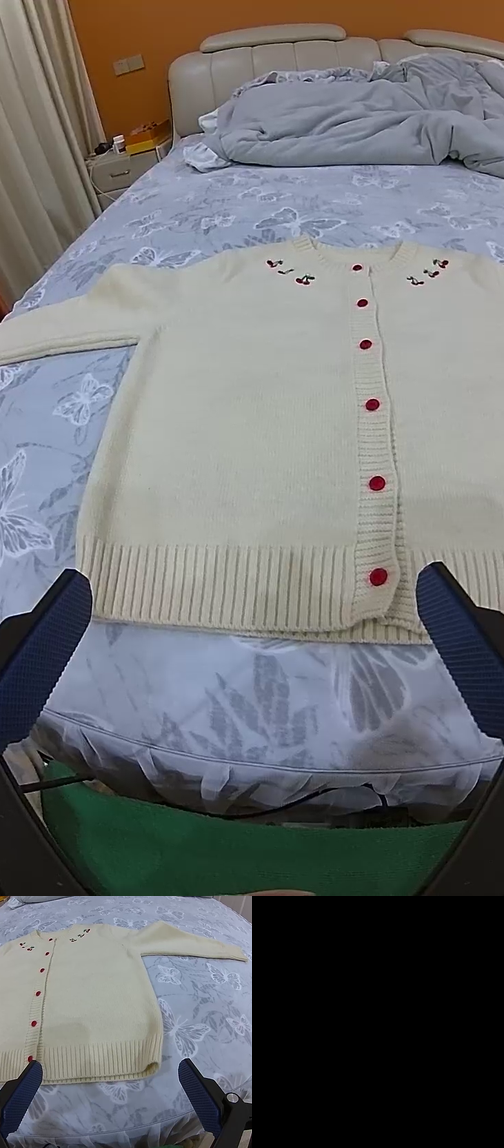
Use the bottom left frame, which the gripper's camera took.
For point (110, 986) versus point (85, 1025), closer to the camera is point (85, 1025).
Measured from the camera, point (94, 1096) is 25.9 cm away.
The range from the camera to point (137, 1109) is 25.4 cm.
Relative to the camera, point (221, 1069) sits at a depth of 28.8 cm.
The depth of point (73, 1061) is 28.1 cm.
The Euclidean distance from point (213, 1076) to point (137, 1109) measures 14.6 cm.
